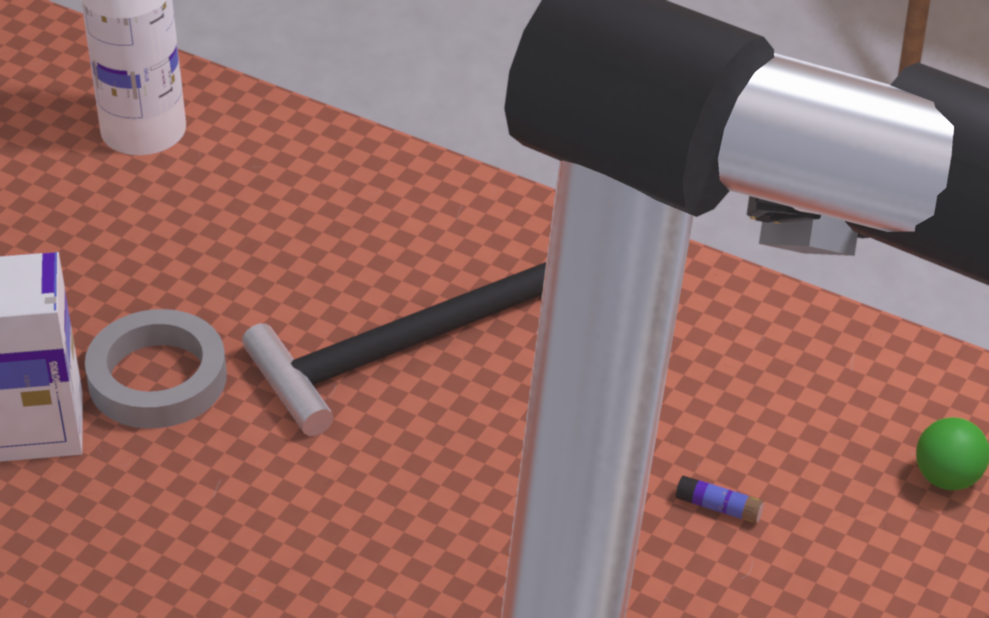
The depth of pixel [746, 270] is 2.02 meters.
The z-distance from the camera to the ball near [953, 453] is 1.80 meters.
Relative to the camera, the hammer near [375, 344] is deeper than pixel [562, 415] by 0.65 meters.
